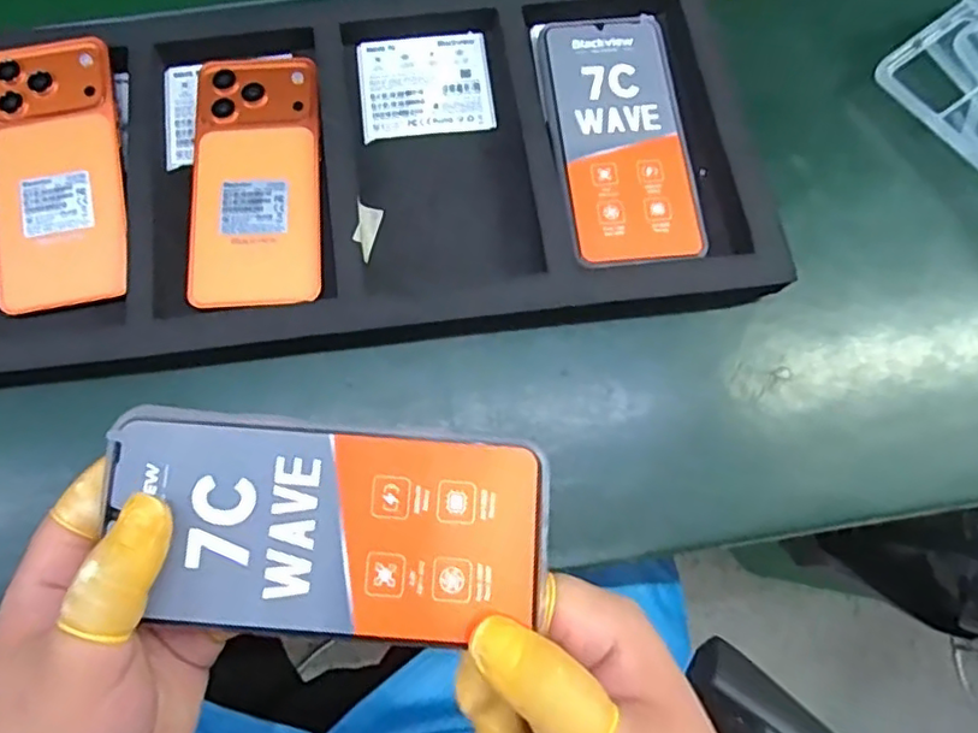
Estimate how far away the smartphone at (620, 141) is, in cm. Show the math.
Edges: (593, 20), (645, 262)
Physical size across the line of sight ≈ 14.8 cm
Apparent size = √((645 - 593)² + (262 - 20)²) = 248 px
Focal length ≈ 690 px
Distance from the camera = focal length · physical size / apparent size = 690 · 14.8 / 248 = 41.2 cm
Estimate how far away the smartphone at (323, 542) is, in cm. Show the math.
Edges: (101, 508), (545, 556)
Physical size across the line of sight ≈ 16.6 cm
Apparent size = √((545 - 101)² + (556 - 508)²) = 447 px
Distance from the camera = focal length · physical size / apparent size = 690 · 16.6 / 447 = 25.6 cm
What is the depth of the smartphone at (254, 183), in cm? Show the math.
Edges: (254, 59), (252, 307)
Physical size across the line of sight ≈ 14.8 cm
Apparent size = √((254 - 252)² + (307 - 59)²) = 248 px
Distance from the camera = focal length · physical size / apparent size = 690 · 14.8 / 248 = 41.2 cm
